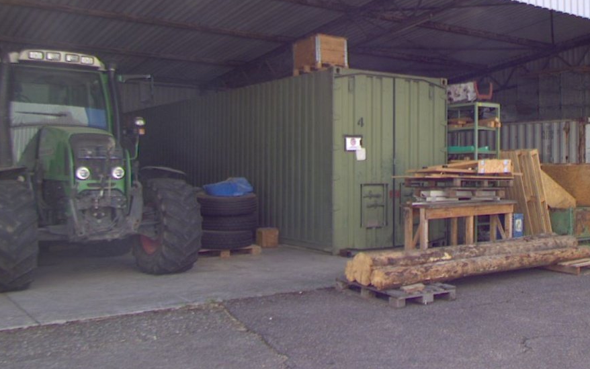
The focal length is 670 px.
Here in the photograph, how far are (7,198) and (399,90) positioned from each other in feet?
19.7

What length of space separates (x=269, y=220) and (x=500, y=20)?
886 centimetres

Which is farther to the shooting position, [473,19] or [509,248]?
[473,19]

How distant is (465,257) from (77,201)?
15.0ft

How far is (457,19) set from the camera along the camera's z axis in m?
16.6

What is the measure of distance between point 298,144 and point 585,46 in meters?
11.4

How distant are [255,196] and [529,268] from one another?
556cm

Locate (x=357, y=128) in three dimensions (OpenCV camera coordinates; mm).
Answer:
(1009, -865, 10580)

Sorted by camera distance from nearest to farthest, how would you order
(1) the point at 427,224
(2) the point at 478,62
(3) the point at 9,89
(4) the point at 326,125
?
(3) the point at 9,89 → (4) the point at 326,125 → (1) the point at 427,224 → (2) the point at 478,62

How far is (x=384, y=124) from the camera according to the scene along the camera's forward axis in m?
10.8

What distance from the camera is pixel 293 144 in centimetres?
1138

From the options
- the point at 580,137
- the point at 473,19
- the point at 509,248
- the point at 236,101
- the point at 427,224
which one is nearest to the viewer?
the point at 509,248

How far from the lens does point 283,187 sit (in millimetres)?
11717

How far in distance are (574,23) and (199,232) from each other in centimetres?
1308

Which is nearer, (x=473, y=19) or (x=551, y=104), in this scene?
(x=473, y=19)

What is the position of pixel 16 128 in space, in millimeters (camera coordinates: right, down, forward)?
(-3654, -741, 9524)

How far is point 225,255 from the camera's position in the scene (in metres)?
10.7

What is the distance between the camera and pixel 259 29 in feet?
55.8

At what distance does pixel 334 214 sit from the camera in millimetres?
10368

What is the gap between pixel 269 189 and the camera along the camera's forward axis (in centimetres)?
1212

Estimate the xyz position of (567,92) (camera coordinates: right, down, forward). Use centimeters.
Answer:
(805, -262, 1875)

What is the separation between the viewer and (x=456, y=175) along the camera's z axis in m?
9.37

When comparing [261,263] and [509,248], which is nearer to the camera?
[509,248]
